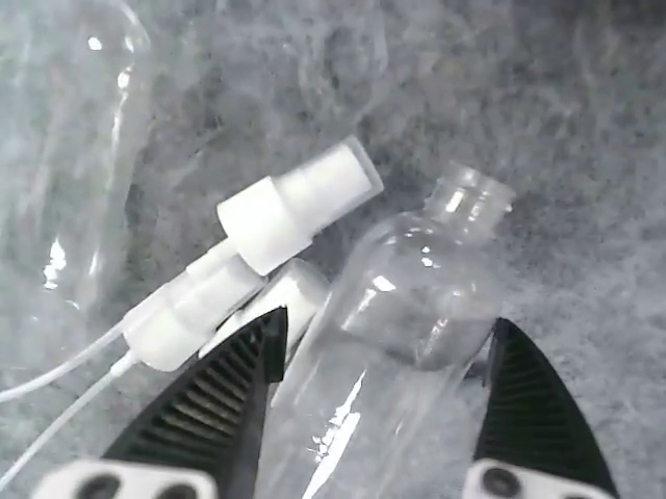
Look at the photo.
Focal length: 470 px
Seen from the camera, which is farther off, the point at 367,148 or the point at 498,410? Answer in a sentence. Of the point at 367,148 and the point at 498,410, the more distant from the viewpoint is the point at 367,148.
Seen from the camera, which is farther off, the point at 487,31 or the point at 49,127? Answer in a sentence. Of the point at 487,31 and the point at 49,127, the more distant from the viewpoint is the point at 49,127.
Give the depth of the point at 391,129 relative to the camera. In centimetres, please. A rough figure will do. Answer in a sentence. From the viewpoint of this photo, the point at 391,129 is 14 centimetres away.
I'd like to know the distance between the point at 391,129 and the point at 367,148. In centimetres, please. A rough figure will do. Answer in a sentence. Measured in 3D, the distance from the point at 391,129 to the point at 367,148 is 1 centimetre.
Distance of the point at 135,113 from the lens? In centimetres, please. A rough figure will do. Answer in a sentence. From the viewpoint of this photo, the point at 135,113 is 15 centimetres away.
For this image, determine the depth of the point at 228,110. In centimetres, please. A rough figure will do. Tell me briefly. The scene depth at the point at 228,110 is 14 centimetres.
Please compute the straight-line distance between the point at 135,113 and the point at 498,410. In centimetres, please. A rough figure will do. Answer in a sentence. The distance from the point at 135,113 to the point at 498,410 is 13 centimetres.
